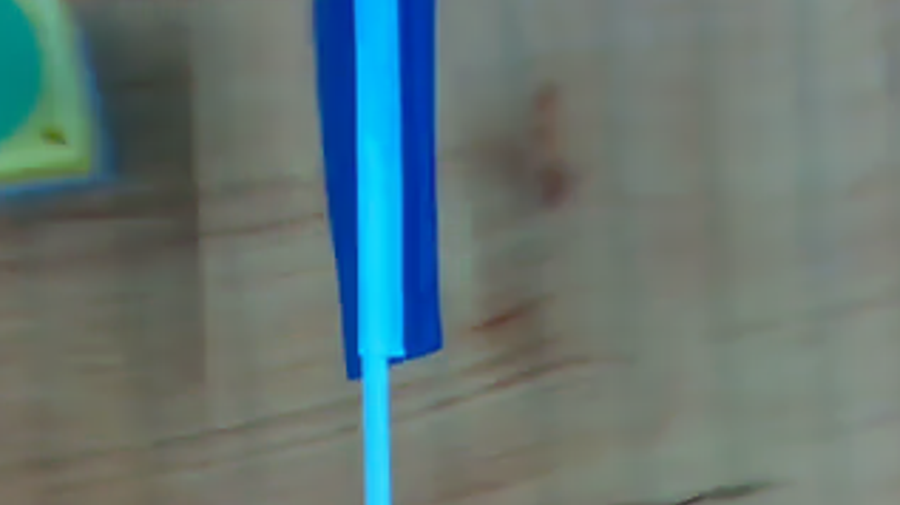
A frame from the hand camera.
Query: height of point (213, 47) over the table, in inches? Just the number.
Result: 0.0
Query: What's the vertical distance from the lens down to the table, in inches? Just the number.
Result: 20.5
